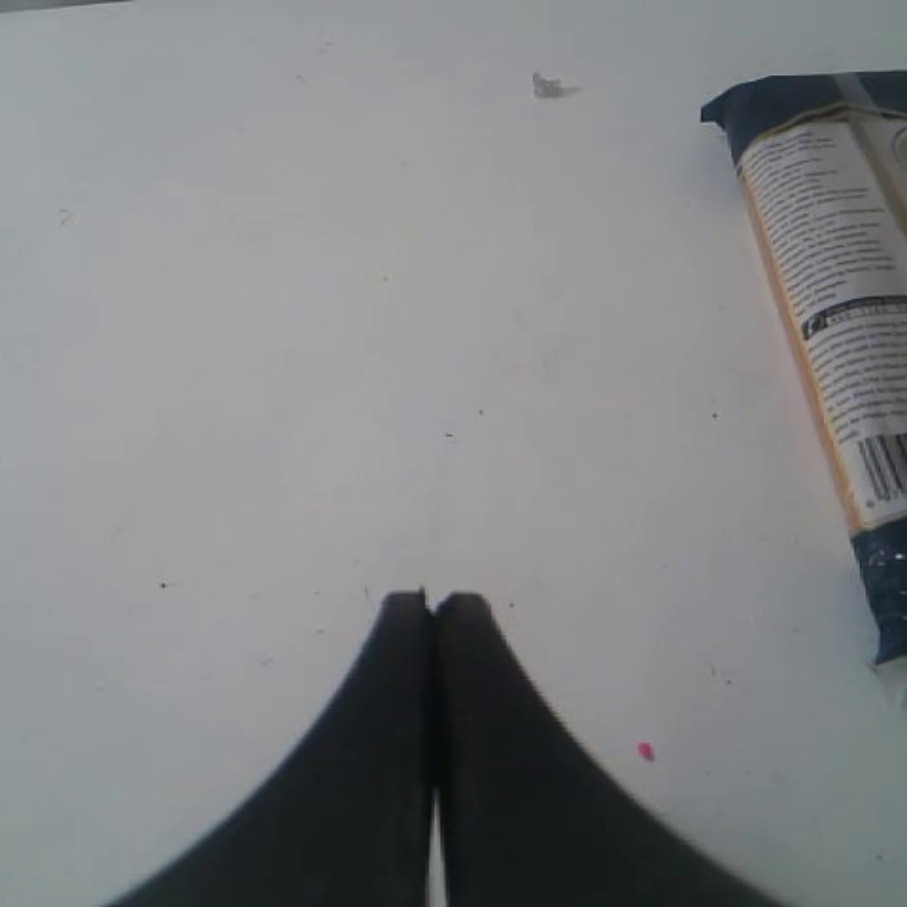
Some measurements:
Operator: Can you tell me the distance from the gripper's fingers to the pasta packet located at (889, 361) in cm? A rough figure will do.
Robot: 25 cm.
